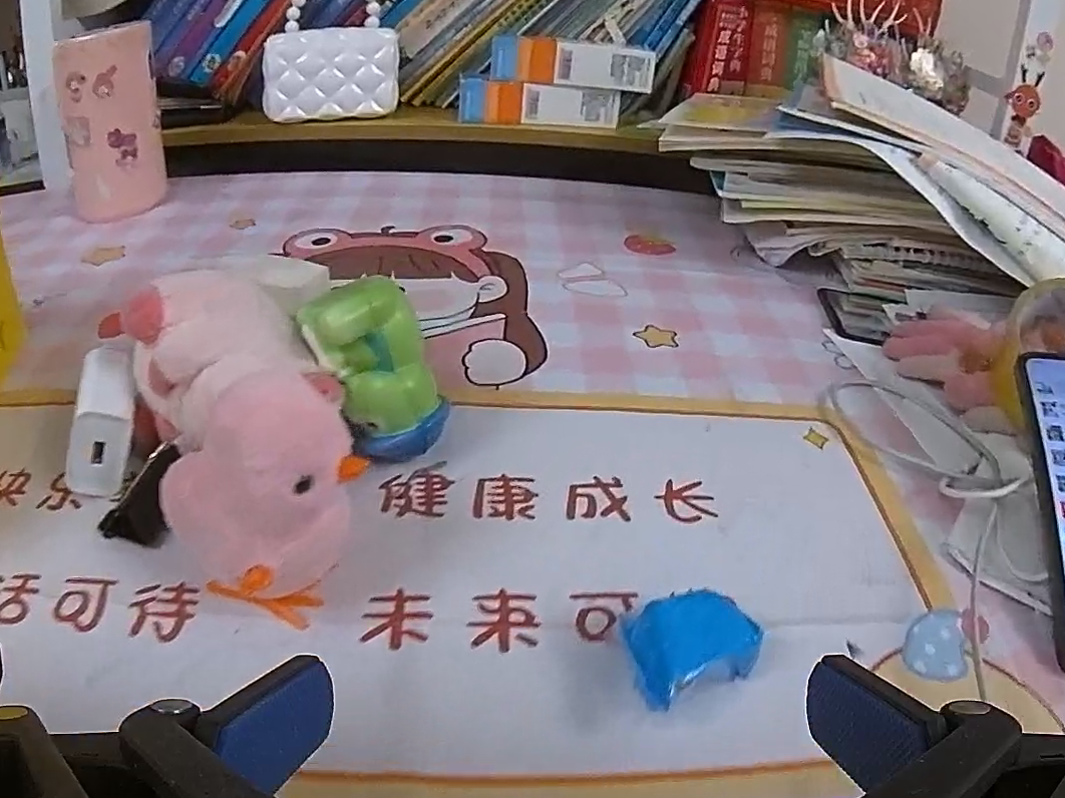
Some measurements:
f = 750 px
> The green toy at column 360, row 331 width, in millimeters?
around 35 mm
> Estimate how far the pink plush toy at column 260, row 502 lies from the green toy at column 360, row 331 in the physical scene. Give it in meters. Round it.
around 0.09 m
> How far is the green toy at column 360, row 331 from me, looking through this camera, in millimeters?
around 269 mm
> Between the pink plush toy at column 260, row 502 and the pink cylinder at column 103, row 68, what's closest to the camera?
the pink plush toy
